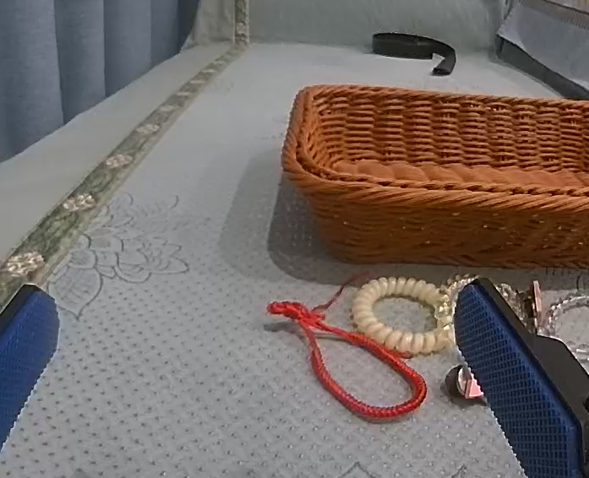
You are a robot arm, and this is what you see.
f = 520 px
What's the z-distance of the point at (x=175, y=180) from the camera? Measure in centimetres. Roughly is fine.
40
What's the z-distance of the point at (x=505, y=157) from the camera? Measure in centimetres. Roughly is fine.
40
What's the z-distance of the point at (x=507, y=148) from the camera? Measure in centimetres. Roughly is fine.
40
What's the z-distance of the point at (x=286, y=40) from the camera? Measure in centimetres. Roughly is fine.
115
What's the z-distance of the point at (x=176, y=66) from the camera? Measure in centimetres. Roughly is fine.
92
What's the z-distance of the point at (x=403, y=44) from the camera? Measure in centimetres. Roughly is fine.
105
